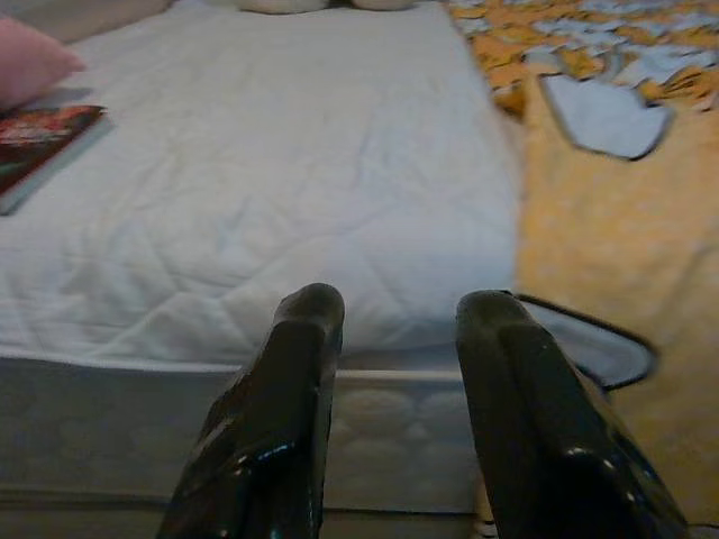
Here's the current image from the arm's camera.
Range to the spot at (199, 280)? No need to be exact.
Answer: It's 36 cm away.
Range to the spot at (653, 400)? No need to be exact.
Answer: It's 35 cm away.
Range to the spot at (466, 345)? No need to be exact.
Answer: It's 9 cm away.
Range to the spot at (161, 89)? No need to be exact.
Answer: It's 65 cm away.
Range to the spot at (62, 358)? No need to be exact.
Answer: It's 37 cm away.
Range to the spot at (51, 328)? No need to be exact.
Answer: It's 37 cm away.
